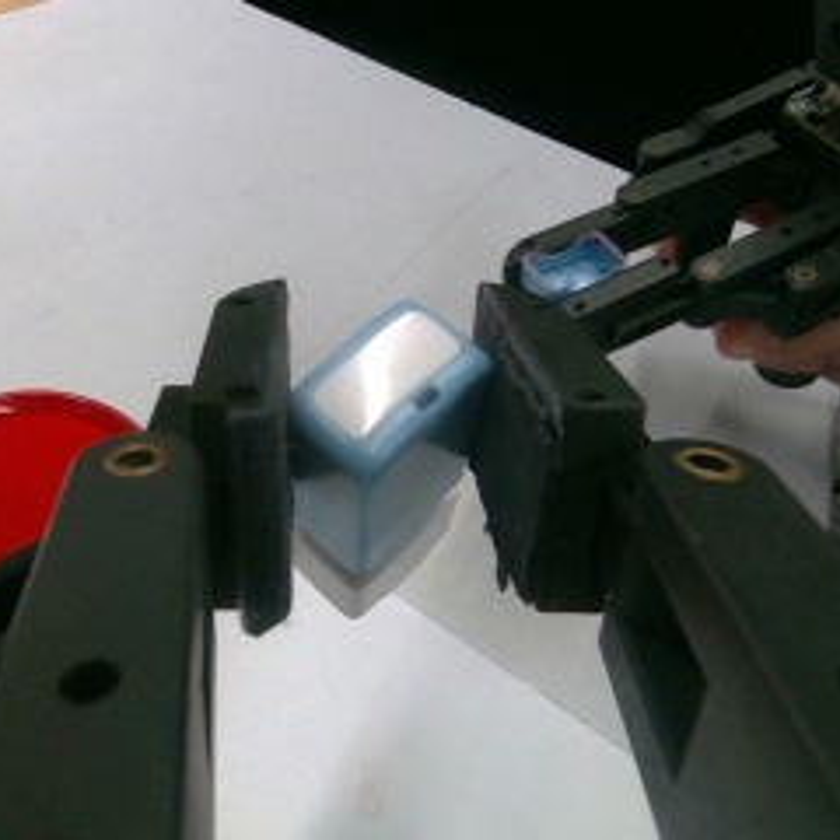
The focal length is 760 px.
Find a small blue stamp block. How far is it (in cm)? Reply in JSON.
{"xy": [386, 404], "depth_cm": 9.4}
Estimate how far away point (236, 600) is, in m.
0.09
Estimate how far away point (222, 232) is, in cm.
34.1
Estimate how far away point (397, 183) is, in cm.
40.3
